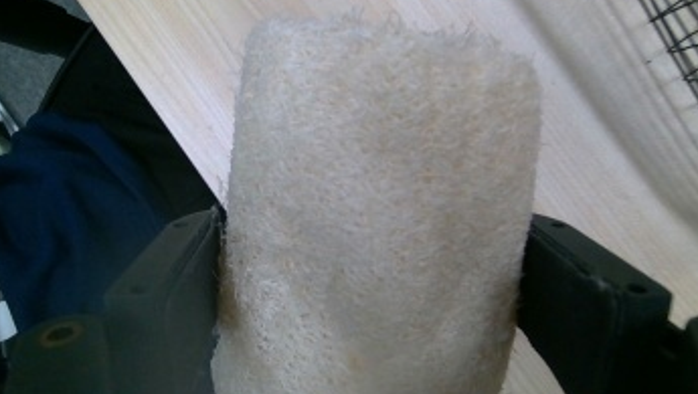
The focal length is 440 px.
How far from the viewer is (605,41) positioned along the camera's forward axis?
0.601 feet

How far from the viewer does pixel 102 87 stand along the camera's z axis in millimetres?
381

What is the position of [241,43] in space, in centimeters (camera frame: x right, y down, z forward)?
(-5.6, -8.1, 23.0)

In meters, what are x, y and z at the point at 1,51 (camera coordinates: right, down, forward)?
(-0.992, -0.416, 1.200)

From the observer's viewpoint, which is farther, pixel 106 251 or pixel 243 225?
pixel 106 251

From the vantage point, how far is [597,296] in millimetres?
70

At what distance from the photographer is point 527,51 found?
0.192 meters

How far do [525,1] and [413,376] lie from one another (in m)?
0.171

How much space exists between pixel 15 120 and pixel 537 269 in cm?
155.3

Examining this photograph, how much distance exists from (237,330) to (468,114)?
0.185ft

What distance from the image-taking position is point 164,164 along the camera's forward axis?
34.1 cm

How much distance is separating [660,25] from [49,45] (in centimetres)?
55.5

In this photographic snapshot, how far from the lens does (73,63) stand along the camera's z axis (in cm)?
46.6

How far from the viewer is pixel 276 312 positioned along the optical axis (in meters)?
0.077

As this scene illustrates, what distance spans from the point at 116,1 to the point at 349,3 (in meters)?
0.144

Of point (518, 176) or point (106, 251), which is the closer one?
point (518, 176)

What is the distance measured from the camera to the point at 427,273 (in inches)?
2.92

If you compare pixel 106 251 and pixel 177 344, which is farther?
pixel 106 251

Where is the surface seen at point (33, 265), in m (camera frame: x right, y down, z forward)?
(-0.231, 0.050, 0.305)

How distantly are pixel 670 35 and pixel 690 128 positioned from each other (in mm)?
37

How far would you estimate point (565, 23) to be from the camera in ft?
0.612
